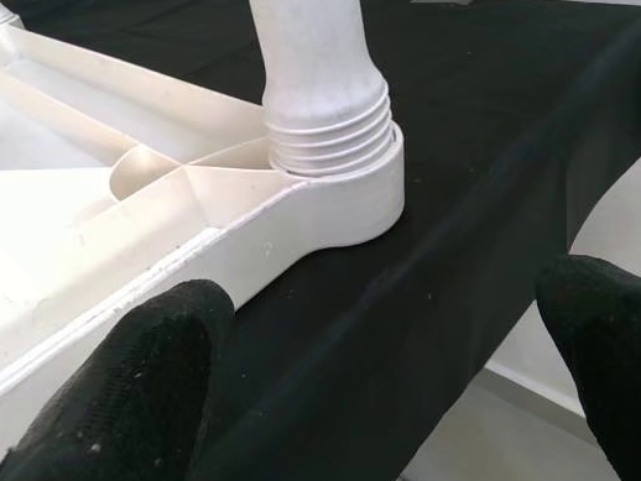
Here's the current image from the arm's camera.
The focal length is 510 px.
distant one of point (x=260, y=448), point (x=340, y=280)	point (x=340, y=280)
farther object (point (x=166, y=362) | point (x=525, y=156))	point (x=525, y=156)
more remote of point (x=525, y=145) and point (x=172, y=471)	point (x=525, y=145)
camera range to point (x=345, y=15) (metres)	0.177
